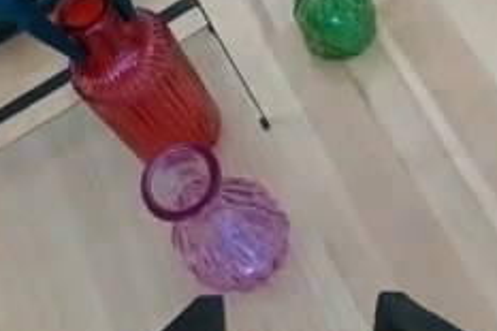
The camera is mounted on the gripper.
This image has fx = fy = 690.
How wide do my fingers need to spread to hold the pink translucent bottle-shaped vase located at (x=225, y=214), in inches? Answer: 2.0 inches
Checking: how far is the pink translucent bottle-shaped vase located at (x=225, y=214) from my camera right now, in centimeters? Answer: 33.1 centimeters
